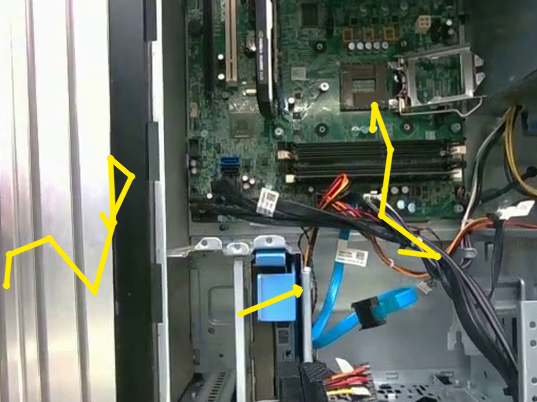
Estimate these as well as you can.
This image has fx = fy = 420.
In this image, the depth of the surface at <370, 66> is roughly 377 mm.
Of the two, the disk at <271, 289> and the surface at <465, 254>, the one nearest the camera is the disk at <271, 289>.
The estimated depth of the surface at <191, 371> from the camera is 364 mm.
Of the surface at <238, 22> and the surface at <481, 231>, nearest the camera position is the surface at <481, 231>.
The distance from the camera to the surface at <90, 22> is 412 mm.
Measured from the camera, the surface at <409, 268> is 376 mm away.
